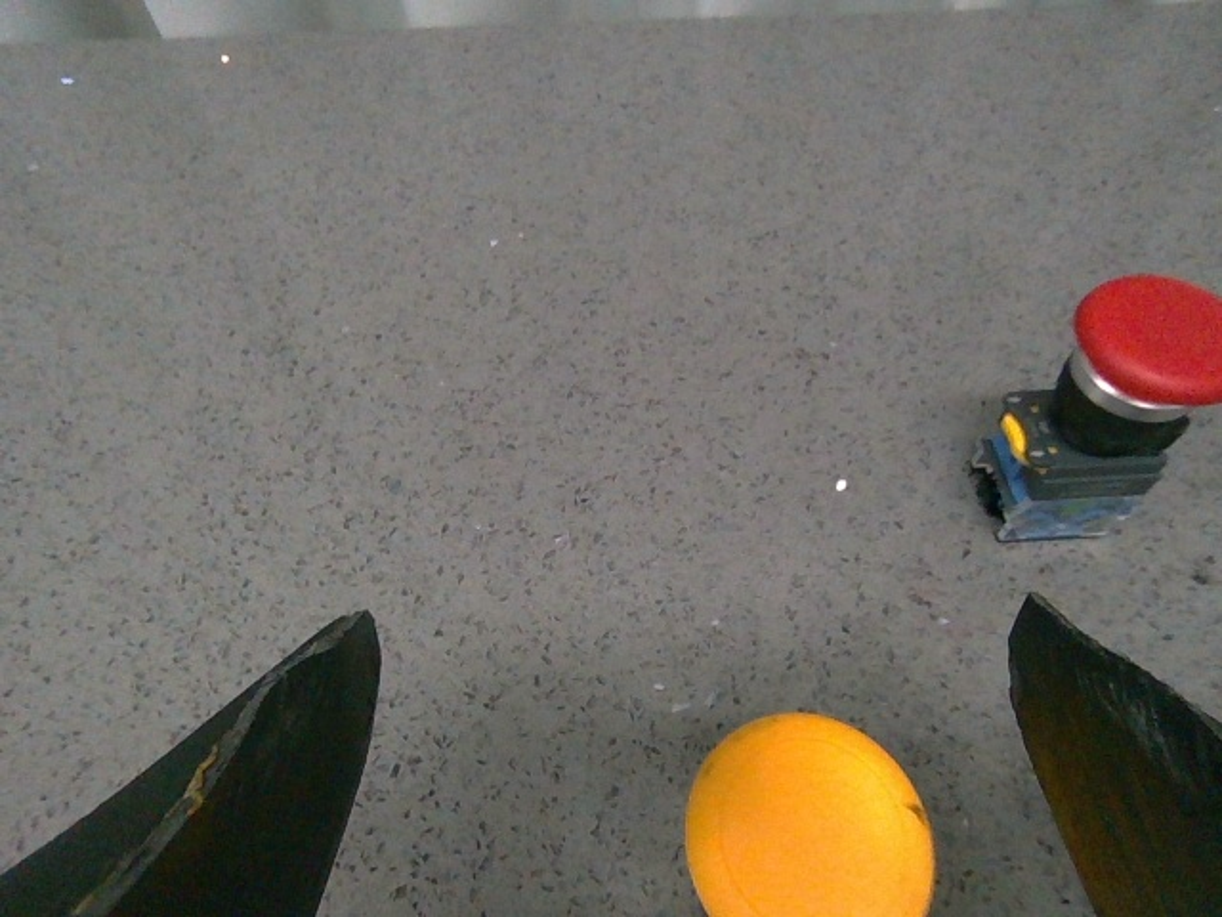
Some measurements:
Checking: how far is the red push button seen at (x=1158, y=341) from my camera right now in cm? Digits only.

17.1

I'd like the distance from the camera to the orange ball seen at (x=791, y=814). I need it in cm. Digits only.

11.7

